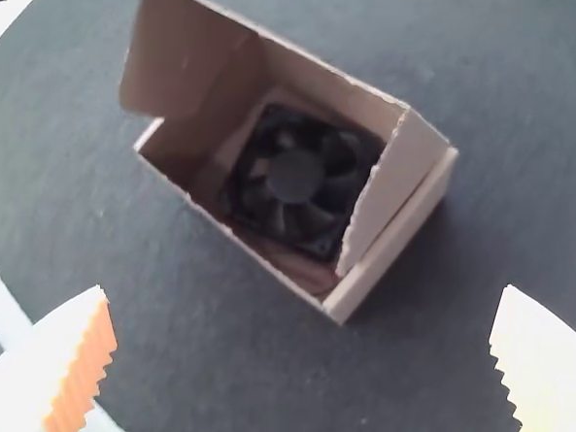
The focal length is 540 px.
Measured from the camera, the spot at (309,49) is 45.7cm away.
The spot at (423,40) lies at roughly 44.0cm from the camera.
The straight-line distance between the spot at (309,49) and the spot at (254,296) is 22.1cm.
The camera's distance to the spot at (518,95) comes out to 40.9cm.
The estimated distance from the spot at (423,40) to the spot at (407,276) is 21.1cm.
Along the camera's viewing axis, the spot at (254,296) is 40.0cm out.
